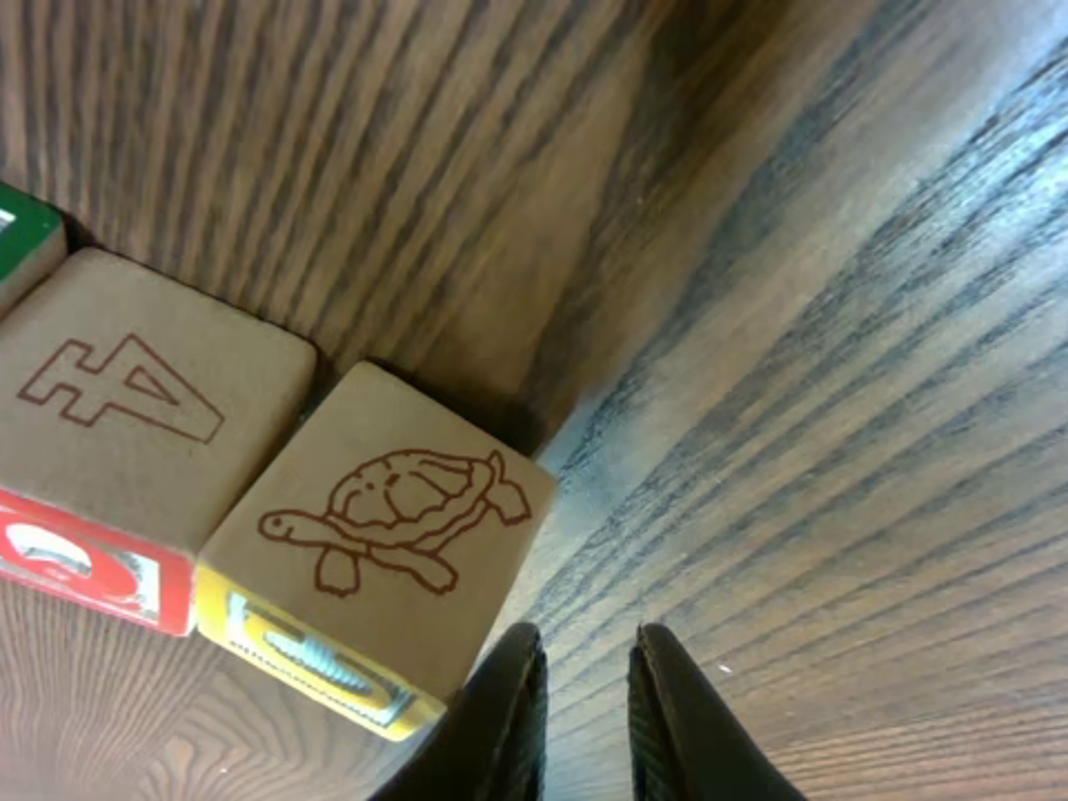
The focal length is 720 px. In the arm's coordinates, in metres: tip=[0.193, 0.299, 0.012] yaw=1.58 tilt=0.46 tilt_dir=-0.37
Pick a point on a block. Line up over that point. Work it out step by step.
Block: pixel (359, 559)
Spot straight below the gripper: (608, 526)
Offset right in the picture ≈ -0.023 m
Offset up in the picture ≈ 0.026 m (as if seen from straight overhead; perspective puts the point's pixel below the landing spot)
Picture right, in the arm's axes = (cos(yaw), sin(yaw)) = (cos(1.58), sin(1.58)) = (-0.009, 1.000)
Picture up, in the arm's axes = (-sin(yaw), cos(yaw)) = (-1.000, -0.009)
Move = offset right × picture right + offset up × picture up = -0.023 × (-0.009, 1.000) + 0.026 × (-1.000, -0.009) = (-0.026, -0.023) m
Target = tip + move = (0.193, 0.299) + (-0.026, -0.023) = (0.167, 0.276) m
Length of the move = √((-0.026)² + (-0.023)²) = 0.035 m
Lined up already (within 0.02 m)? 0.035 ≥ 0.02, so no
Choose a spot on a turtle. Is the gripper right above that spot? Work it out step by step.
Turtle: pixel (414, 497)
Spot straight below the gripper: (608, 526)
Offset right in the picture ≈ -0.020 m
Offset up in the picture ≈ 0.026 m
Picture right, in the arm's axes = (cos(yaw), sin(yaw)) = (cos(1.58), sin(1.58)) = (-0.009, 1.000)
Picture up, in the arm's axes = (-sin(yaw), cos(yaw)) = (-1.000, -0.009)
Move = offset right × picture right + offset up × picture up = -0.020 × (-0.009, 1.000) + 0.026 × (-1.000, -0.009) = (-0.026, -0.020) m
Target = tip + move = (0.193, 0.299) + (-0.026, -0.020) = (0.167, 0.279) m
Length of the move = √((-0.026)² + (-0.020)²) = 0.033 m
Lined up (within 0.02 m)? 0.033 ≥ 0.02, so no
